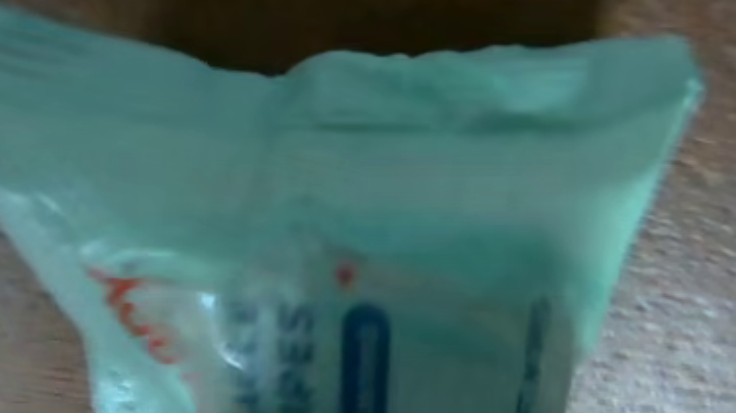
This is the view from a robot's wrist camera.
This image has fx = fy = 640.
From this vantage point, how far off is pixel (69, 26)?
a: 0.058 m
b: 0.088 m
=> b: 0.088 m
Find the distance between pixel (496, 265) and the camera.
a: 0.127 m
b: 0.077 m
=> b: 0.077 m
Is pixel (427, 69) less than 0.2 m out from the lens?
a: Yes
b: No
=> a: Yes
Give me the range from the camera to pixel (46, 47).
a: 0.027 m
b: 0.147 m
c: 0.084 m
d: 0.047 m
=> c: 0.084 m
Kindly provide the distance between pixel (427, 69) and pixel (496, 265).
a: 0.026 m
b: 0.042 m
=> a: 0.026 m
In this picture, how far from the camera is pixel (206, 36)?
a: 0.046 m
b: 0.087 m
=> b: 0.087 m
